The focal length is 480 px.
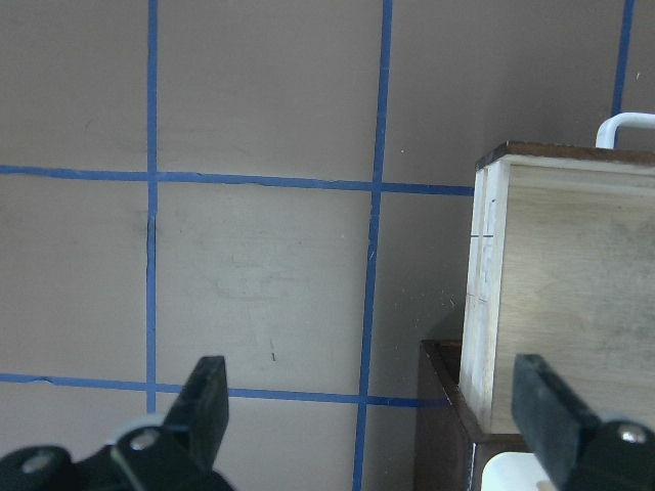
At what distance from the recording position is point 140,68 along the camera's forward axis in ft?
1.623

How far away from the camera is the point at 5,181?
0.512 meters

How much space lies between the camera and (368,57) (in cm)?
48.8

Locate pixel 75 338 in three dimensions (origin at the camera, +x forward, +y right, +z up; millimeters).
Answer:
(531, -289, -104)

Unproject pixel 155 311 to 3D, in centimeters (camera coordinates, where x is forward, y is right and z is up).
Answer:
(52.5, -19.8, -7.3)

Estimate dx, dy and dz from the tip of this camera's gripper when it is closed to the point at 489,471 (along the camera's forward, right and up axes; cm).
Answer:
(14.5, 8.7, -10.6)

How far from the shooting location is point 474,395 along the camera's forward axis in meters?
0.359

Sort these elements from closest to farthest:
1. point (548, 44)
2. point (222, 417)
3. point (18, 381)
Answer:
point (222, 417)
point (548, 44)
point (18, 381)

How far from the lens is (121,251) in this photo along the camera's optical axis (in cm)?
51.8

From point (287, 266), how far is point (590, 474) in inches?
17.55

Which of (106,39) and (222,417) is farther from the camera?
(106,39)

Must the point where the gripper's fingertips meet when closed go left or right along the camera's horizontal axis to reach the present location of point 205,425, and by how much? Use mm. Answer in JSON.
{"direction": "left", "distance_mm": 45}

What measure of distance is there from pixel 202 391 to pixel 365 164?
1.323 ft

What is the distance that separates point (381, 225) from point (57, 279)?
1.175 feet

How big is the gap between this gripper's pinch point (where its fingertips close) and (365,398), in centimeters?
39.4

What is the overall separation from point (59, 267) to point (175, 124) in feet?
0.666

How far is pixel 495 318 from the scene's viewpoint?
13.68 inches

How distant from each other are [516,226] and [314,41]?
10.78 inches

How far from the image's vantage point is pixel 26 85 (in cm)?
49.9

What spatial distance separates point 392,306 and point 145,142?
1.031 ft

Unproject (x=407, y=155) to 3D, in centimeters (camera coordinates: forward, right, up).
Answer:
(49.8, 7.5, 9.3)

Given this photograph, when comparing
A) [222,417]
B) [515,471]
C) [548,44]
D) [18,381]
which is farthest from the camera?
[18,381]

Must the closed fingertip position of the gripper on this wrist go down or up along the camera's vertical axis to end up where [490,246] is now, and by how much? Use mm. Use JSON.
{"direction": "up", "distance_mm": 38}

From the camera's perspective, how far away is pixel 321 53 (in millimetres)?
488

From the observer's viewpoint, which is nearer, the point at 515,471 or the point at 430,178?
the point at 515,471

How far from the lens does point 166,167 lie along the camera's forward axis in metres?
0.506
